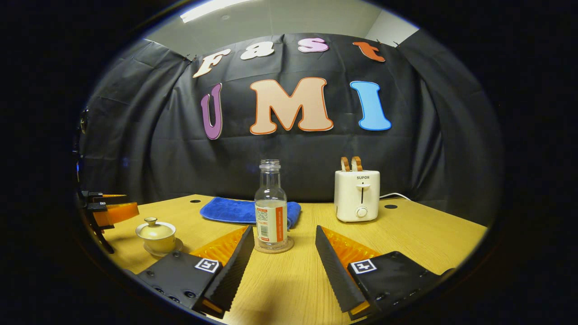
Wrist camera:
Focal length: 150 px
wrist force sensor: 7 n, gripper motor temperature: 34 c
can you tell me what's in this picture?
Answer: a fisheye view of a light wooden table with a clear bottle, a white toaster with bread in it, a folded blue cloth and a small lidded cup, in front of a black curtain with colorful letters reading "fast umi".
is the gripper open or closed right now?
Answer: it's open
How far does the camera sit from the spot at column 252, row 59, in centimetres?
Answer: It's 62.7 cm away.
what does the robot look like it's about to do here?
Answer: probably pick up the bottle
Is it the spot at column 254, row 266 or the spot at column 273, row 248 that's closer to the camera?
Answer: The spot at column 254, row 266 is closer to the camera.
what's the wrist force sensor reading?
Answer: 7 n
